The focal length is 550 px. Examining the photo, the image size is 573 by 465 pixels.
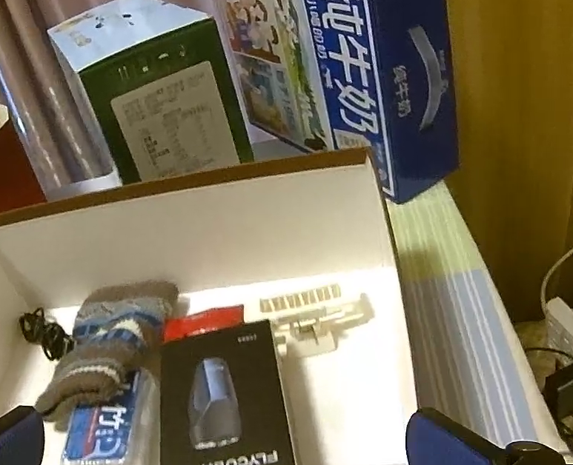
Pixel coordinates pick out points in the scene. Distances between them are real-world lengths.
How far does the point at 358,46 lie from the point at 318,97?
10.4cm

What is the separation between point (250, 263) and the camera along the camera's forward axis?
45.3 centimetres

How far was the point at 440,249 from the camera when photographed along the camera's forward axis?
46.6cm

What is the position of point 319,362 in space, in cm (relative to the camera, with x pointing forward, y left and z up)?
(39.6, -2.5, -9.4)

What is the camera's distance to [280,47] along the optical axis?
55.7 centimetres

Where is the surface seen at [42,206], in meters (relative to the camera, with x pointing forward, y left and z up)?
(0.424, 0.199, 0.023)

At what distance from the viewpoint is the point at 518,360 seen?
36.2 cm

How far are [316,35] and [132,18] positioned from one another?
0.185m

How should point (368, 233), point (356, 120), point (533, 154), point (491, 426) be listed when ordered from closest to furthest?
point (491, 426) → point (368, 233) → point (356, 120) → point (533, 154)

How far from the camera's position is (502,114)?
0.672 m

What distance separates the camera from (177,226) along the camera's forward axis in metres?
0.433

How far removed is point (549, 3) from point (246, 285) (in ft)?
1.654

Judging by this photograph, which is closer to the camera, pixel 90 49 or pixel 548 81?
pixel 90 49

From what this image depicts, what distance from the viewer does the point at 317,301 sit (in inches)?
16.00

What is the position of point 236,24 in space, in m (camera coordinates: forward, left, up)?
(0.607, 0.053, 0.240)

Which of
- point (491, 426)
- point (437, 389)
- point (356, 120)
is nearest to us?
point (491, 426)

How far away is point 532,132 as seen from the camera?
690 millimetres

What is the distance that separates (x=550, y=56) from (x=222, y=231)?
49.3 cm

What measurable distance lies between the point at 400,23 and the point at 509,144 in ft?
1.117

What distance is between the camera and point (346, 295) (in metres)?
0.412

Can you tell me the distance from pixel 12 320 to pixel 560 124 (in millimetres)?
709

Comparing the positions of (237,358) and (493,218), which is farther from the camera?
(493,218)
